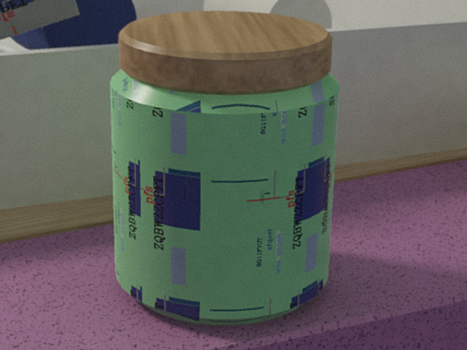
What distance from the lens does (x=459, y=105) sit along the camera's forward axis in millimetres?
548

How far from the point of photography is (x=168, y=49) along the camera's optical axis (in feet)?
1.084

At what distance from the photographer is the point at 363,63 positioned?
1.686ft

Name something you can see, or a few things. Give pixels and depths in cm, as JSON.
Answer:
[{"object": "jar", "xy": [223, 164], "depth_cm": 33.4}]

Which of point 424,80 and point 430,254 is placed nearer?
point 430,254

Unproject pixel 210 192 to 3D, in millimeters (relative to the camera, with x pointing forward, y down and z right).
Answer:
(338, 6, -8)

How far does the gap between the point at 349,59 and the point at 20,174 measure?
0.181 m

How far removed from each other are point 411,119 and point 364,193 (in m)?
0.068

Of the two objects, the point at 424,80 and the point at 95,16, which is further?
the point at 95,16

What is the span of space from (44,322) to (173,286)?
0.052 meters

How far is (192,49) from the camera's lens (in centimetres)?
32.9

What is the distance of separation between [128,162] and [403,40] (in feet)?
0.729

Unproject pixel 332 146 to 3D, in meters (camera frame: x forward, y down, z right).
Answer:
(0.362, -0.011, 0.037)

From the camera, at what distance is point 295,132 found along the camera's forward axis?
33.8 cm

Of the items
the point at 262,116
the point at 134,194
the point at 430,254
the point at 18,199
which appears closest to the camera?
the point at 262,116

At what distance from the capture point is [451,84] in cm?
54.1

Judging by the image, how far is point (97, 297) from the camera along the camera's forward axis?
1.255 ft

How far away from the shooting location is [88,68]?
45.4 centimetres
